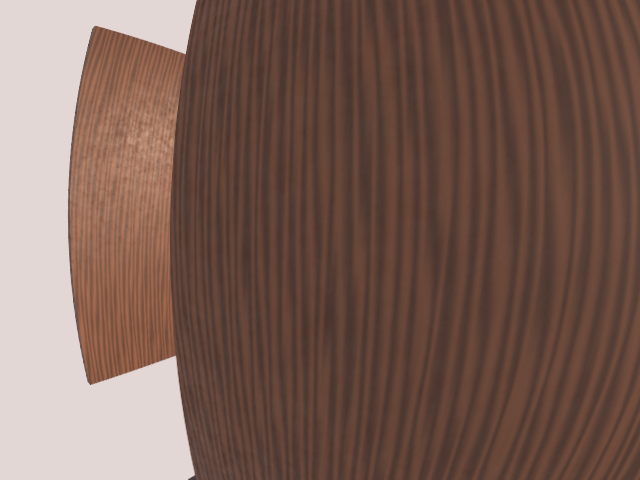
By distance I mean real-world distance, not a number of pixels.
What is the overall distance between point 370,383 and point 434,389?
0.165 meters

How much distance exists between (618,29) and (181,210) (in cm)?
139.1

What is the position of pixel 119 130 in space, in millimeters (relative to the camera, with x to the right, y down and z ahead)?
(-1481, -809, 2033)

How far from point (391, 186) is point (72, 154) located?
7.092 ft

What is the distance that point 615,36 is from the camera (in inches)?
15.73

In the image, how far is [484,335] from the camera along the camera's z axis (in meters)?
0.622

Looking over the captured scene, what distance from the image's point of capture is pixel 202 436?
1204 mm

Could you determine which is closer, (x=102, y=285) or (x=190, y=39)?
(x=190, y=39)

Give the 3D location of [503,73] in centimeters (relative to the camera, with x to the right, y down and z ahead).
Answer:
(38.4, -34.8, 55.5)

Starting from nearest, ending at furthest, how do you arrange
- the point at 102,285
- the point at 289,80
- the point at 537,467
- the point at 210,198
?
the point at 537,467
the point at 289,80
the point at 210,198
the point at 102,285

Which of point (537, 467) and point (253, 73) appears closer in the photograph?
point (537, 467)

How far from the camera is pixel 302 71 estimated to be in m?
0.809

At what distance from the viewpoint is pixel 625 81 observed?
410 millimetres

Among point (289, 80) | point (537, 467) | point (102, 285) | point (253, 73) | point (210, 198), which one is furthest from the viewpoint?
point (102, 285)

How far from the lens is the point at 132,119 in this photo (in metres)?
2.109

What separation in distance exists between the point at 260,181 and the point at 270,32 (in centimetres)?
46.8

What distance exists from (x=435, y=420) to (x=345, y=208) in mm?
565

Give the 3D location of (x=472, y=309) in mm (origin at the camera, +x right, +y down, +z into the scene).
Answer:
(322, 147, 635)

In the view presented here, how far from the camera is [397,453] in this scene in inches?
29.13

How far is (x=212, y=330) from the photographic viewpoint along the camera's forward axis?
1072 mm

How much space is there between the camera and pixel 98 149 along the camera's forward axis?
191.6 centimetres

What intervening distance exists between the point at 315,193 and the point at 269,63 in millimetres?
427

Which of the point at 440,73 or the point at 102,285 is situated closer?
the point at 440,73
